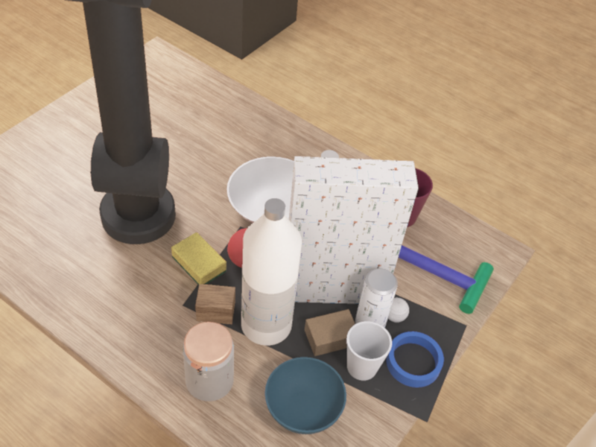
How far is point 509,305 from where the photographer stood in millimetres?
2188

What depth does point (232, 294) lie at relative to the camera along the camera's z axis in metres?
1.26

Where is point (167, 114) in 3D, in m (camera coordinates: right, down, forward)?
(-0.286, -0.238, 1.608)

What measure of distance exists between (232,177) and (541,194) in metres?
1.42

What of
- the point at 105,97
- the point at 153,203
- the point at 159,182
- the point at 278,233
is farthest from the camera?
the point at 153,203

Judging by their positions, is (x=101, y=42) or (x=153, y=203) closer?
(x=101, y=42)

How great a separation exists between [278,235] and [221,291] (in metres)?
0.25

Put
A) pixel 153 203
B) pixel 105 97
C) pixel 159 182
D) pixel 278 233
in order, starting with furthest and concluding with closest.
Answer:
1. pixel 153 203
2. pixel 159 182
3. pixel 105 97
4. pixel 278 233

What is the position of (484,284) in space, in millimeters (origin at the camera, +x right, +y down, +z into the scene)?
(341, 112, 1346)

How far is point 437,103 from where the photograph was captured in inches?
108.58

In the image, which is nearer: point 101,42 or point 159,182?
point 101,42

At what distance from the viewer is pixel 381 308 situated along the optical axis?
1213 mm

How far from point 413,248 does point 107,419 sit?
95.3cm

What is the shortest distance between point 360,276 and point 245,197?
12.77 inches

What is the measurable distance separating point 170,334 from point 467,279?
21.29 inches

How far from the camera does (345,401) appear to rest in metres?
1.15

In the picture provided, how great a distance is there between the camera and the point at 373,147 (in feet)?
8.47

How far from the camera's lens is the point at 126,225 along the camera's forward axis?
1.36m

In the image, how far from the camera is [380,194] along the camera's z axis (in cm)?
109.9

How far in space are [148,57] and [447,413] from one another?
1.18m

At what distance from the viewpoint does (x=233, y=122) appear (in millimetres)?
1607

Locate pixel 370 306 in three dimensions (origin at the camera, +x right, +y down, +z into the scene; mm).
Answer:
(120, 137, 1214)

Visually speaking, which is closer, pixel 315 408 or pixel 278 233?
pixel 278 233
